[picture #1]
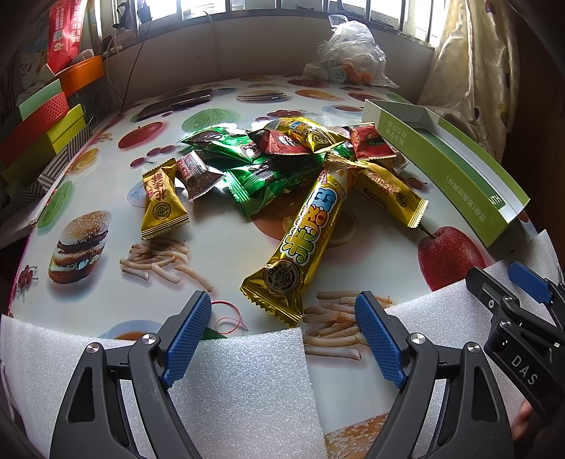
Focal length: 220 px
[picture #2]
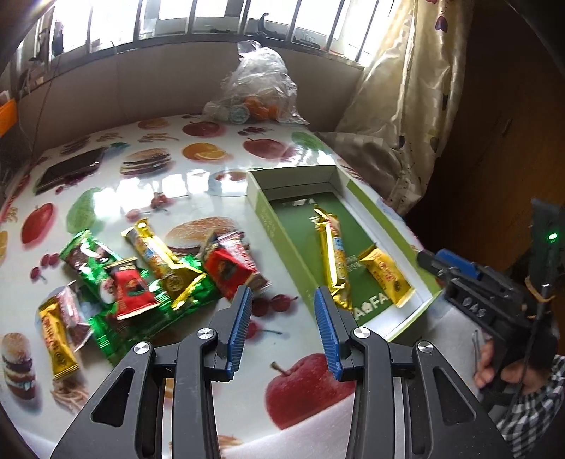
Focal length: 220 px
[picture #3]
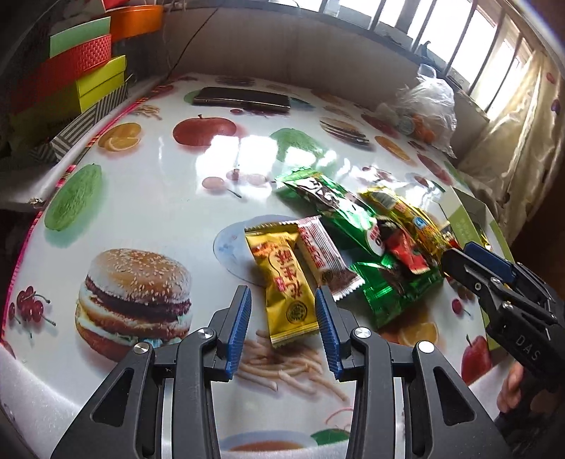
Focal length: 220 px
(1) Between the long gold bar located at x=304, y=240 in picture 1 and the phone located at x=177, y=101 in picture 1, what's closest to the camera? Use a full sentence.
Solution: When the long gold bar located at x=304, y=240 in picture 1 and the phone located at x=177, y=101 in picture 1 are compared by distance to the camera, the closer is the long gold bar.
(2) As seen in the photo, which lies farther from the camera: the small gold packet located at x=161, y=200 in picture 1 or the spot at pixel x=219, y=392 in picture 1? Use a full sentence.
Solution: Out of the small gold packet located at x=161, y=200 in picture 1 and the spot at pixel x=219, y=392 in picture 1, the one further from the camera is the small gold packet located at x=161, y=200 in picture 1.
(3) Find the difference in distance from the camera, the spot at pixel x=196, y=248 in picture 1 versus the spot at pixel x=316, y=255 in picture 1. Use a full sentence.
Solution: Depth-wise, the spot at pixel x=196, y=248 in picture 1 exceeds the spot at pixel x=316, y=255 in picture 1 by 23 millimetres.
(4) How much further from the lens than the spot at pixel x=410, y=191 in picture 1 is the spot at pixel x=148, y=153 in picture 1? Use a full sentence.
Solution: From the viewpoint, the spot at pixel x=148, y=153 in picture 1 is farther than the spot at pixel x=410, y=191 in picture 1 by approximately 71 millimetres.
